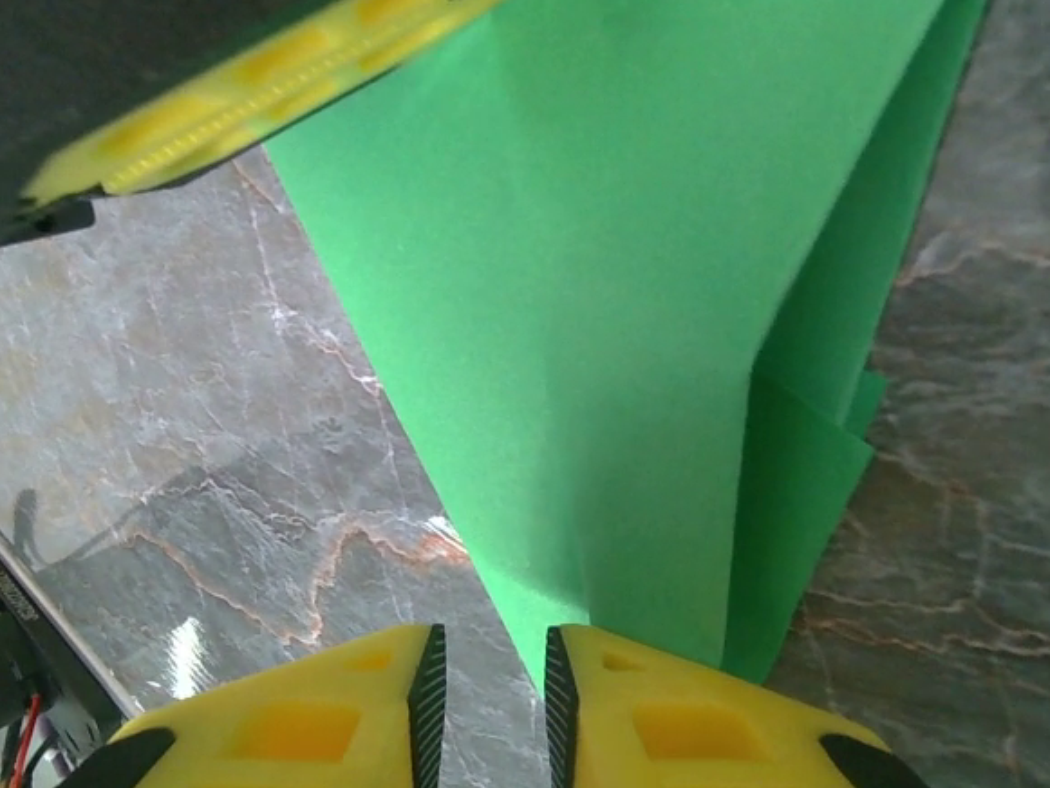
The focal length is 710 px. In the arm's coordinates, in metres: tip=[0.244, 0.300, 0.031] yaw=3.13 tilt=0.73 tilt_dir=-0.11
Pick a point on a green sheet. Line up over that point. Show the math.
Green sheet: pixel (609, 226)
Spot straight below the gripper: (562, 601)
Gap right in the image ≈ 0.005 m
Gap up in the image ≈ 0.055 m
Image right, in the arm's axes = (cos(yaw), sin(yaw)) = (cos(3.13), sin(3.13)) = (-1.000, 0.012)
Image up, in the arm's axes = (-sin(yaw), cos(yaw)) = (-0.012, -1.000)
Move = gap right * image right + gap up * image up = 0.005 * (-1.000, 0.012) + 0.055 * (-0.012, -1.000) = (-0.006, -0.055) m
Target = tip + move = (0.244, 0.300) + (-0.006, -0.055) = (0.238, 0.245) m
Distance to move = sqrt((-0.006)^2 + (-0.055)^2) = 0.055 m
Lined up to begin with (within 0.02 m)? 0.055 >= 0.02, so no
